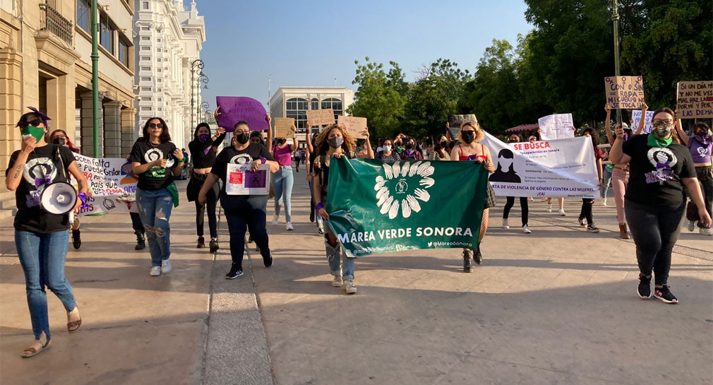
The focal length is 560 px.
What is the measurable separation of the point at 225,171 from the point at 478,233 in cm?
302

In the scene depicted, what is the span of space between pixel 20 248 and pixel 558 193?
28.2ft

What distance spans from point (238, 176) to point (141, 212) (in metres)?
1.27

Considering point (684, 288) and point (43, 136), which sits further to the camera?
point (684, 288)

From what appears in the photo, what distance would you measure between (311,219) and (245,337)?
720 cm

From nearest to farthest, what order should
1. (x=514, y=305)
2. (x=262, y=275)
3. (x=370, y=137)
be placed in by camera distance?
1. (x=514, y=305)
2. (x=262, y=275)
3. (x=370, y=137)

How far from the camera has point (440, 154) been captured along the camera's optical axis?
12.1m

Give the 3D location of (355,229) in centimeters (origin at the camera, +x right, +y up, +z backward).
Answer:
(-1, -40, -598)

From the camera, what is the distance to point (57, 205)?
4.31 meters

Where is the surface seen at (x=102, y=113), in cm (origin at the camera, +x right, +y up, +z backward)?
(-1222, 380, -2702)

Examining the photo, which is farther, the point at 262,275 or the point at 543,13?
the point at 543,13

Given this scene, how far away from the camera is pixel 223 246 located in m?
8.64

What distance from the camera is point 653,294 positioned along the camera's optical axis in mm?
5574

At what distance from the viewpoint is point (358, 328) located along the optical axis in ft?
15.2

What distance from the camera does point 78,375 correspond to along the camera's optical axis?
3732mm

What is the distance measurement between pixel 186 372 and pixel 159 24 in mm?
57144

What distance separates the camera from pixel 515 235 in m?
9.44

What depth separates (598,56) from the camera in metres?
26.9

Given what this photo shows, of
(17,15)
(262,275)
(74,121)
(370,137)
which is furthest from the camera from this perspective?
(370,137)

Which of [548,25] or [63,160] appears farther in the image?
[548,25]

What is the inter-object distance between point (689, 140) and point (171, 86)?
204 feet

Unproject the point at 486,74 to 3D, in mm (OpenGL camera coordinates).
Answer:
(10041, 9089, -43375)

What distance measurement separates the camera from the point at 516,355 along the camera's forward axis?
4.02m
